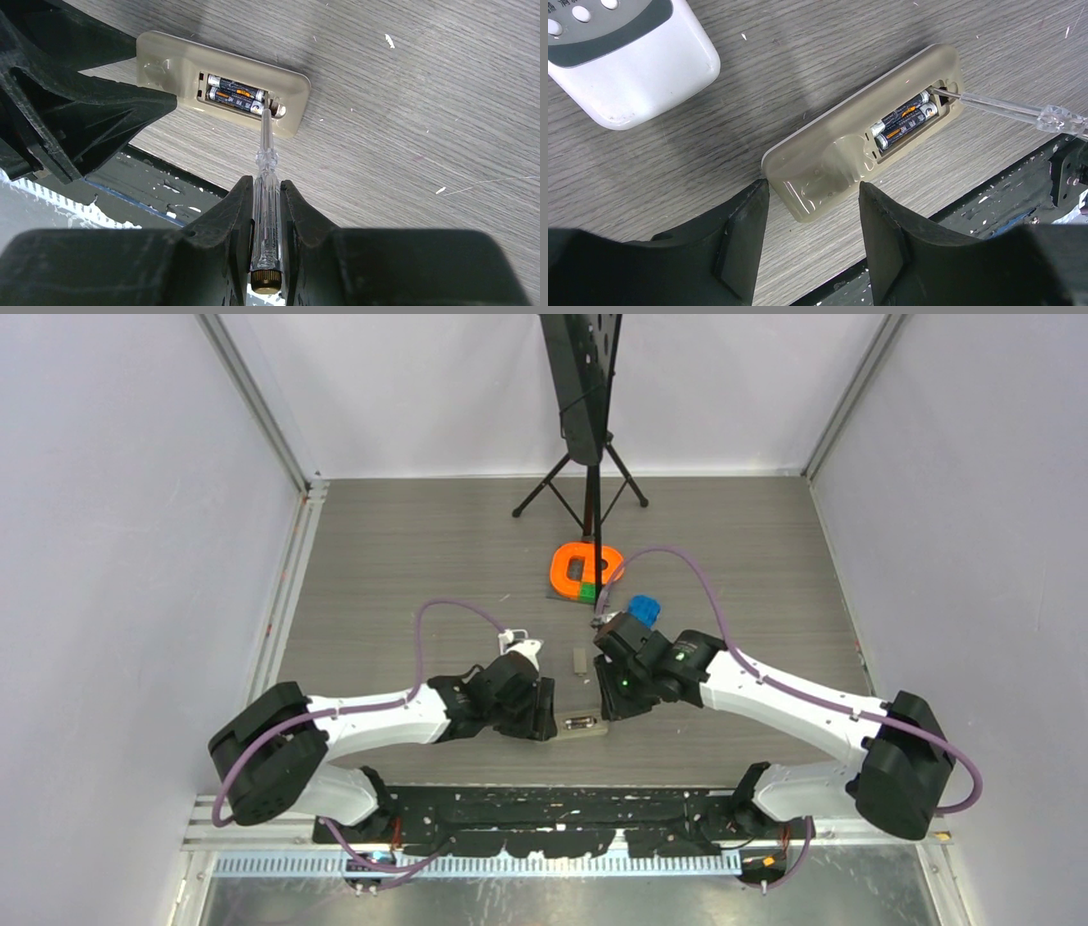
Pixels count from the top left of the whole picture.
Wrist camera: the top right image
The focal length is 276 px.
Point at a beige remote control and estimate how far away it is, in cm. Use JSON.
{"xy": [834, 159], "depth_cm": 14.3}
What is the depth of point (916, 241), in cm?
6.4
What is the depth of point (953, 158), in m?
0.213
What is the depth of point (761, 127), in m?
0.145
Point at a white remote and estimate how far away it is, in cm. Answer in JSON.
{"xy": [630, 57], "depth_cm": 10.0}
